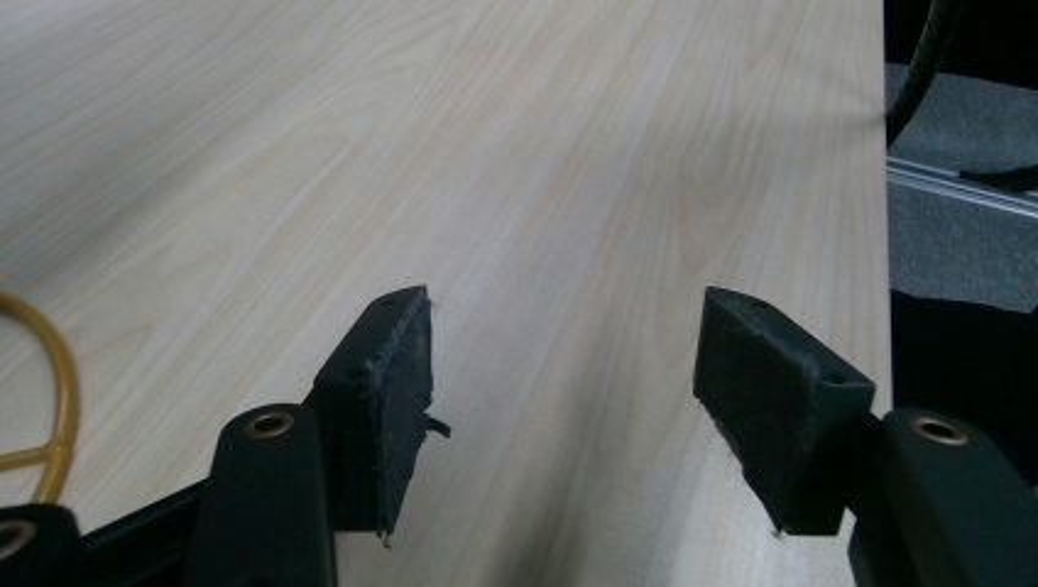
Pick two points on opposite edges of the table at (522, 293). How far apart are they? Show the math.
Actual size ~ 31.5 cm
Edges: (18, 293), (887, 293)
Size in pixels = 887 - 18 = 869 px
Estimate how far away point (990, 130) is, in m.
1.40
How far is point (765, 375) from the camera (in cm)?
8.1
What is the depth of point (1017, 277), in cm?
108.7
